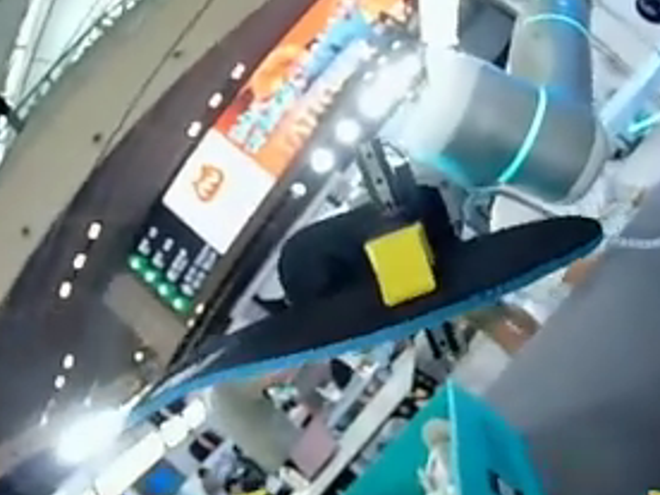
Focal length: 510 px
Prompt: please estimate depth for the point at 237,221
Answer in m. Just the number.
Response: 6.99

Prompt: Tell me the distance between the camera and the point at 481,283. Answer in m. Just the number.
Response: 0.18

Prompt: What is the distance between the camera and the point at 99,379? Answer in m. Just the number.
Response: 6.92

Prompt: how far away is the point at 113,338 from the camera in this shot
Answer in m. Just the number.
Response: 6.98

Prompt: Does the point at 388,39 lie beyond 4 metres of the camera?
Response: yes

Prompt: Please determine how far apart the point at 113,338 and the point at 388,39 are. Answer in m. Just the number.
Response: 5.64

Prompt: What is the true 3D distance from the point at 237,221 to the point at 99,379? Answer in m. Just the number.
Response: 3.16

